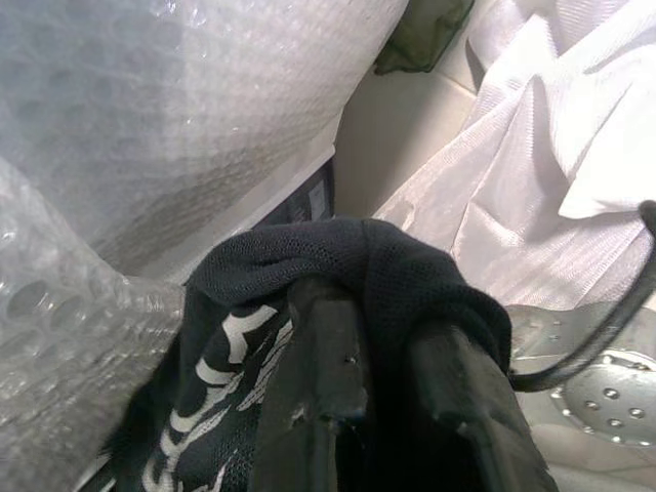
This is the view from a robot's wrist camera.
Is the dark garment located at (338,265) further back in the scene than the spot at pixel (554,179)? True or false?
False

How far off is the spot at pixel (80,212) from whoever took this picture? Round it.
11cm

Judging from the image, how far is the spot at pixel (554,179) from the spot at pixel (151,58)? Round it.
29cm

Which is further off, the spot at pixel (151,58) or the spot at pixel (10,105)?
The spot at pixel (151,58)

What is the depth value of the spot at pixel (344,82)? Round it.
25cm

